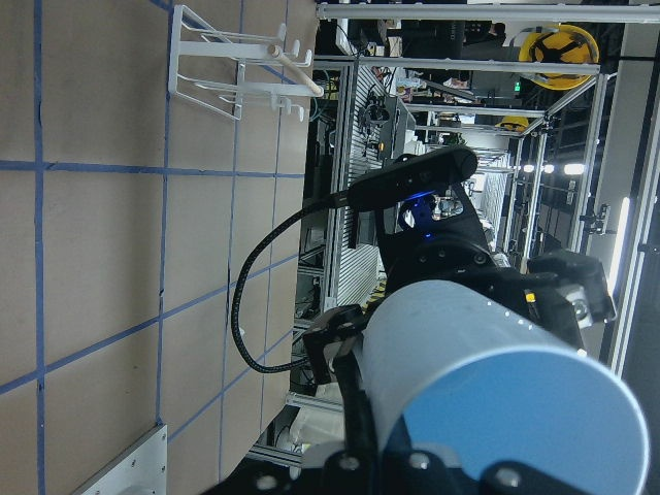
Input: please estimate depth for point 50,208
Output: 54.7 cm.
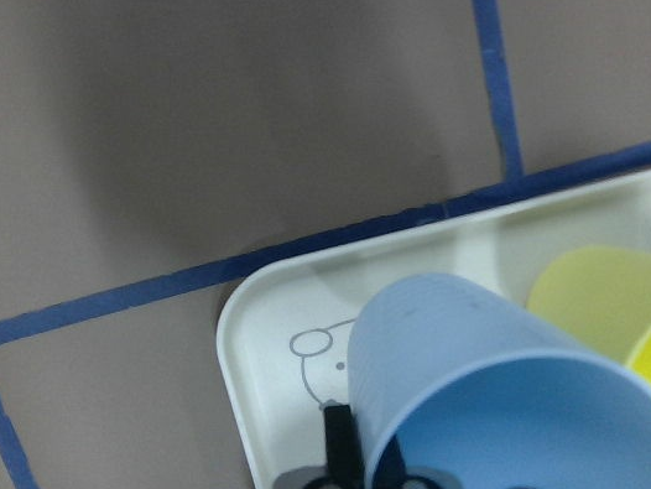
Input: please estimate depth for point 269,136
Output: 22.9 cm.
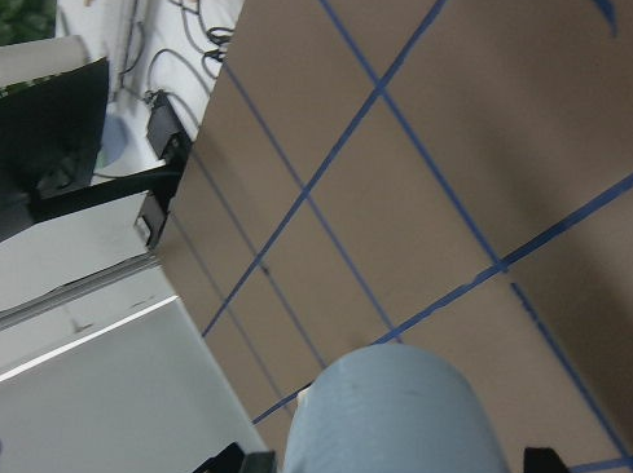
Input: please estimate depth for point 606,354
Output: 56.4 cm.
